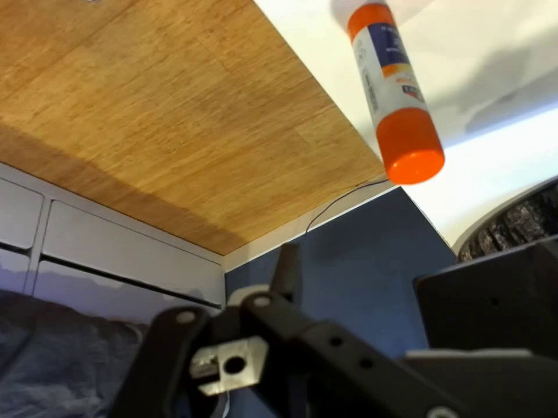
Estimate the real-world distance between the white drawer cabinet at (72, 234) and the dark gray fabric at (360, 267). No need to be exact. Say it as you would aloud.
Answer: Nine hundred seventy-three millimetres.
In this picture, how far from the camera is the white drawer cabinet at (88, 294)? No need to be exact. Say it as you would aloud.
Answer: One thousand three hundred fifty-four millimetres.
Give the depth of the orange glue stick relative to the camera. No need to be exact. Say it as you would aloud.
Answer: One hundred eighty-eight millimetres.
